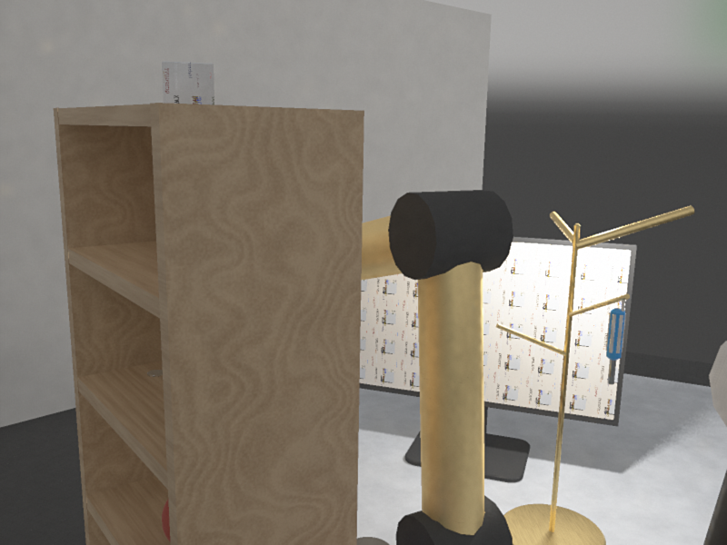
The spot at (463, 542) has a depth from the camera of 813 millimeters.
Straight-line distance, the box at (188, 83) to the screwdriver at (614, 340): 559 millimeters.
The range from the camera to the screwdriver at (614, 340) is 810 millimeters.
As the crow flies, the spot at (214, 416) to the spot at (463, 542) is 398 millimeters.
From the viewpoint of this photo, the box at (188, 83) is 592 millimeters away.
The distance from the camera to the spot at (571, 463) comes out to 1280 millimeters.
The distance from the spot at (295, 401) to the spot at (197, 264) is 166 millimeters.
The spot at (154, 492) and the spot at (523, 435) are 816 millimeters apart.
